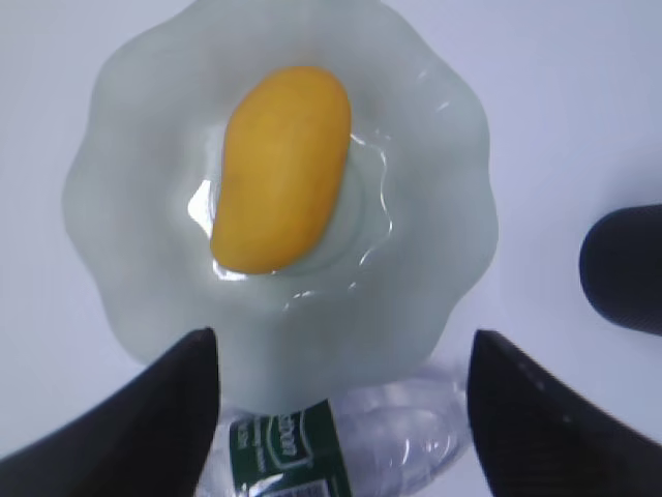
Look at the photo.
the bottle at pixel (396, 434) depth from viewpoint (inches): 11.0
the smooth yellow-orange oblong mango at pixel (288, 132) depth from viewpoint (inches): 10.0
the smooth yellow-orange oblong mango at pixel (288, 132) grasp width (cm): 6.4
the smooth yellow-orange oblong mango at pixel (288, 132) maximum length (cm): 10.8
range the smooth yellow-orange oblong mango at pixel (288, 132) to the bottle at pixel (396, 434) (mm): 172
